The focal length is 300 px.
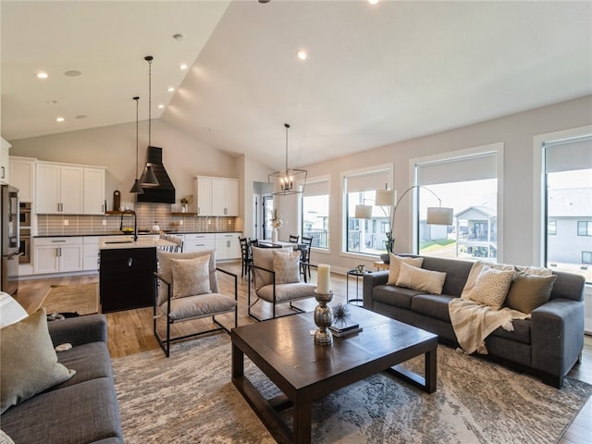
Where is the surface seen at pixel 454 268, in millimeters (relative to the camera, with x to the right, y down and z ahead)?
(1910, 562, 3570)

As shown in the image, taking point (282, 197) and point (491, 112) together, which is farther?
point (282, 197)

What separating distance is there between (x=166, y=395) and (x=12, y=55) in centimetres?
375

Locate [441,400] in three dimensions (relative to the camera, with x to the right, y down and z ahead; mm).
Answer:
(1072, 1310, 2182)

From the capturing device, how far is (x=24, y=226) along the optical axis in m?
6.12

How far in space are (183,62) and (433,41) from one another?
11.9 ft

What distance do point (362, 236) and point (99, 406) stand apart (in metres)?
5.85

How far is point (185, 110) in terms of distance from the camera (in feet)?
23.5

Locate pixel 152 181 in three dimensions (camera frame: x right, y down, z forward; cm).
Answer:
(-212, -59, 437)

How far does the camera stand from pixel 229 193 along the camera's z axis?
29.3 feet

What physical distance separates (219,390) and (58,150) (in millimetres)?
7322

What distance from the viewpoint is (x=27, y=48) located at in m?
3.04

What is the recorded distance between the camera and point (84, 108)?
18.2ft

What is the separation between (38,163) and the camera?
6.28 metres

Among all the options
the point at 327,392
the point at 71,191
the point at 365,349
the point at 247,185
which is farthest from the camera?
the point at 247,185

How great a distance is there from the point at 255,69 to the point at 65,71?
254cm

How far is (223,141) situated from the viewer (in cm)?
833

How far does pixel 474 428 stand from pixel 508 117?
4.08 metres

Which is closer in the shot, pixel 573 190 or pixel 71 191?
pixel 573 190

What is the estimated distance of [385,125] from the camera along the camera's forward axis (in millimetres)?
5215

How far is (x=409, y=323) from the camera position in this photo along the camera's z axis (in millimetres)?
3438

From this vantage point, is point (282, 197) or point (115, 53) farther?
point (282, 197)

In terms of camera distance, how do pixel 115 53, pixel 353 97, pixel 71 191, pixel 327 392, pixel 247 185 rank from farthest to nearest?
pixel 247 185 > pixel 71 191 > pixel 353 97 > pixel 115 53 > pixel 327 392
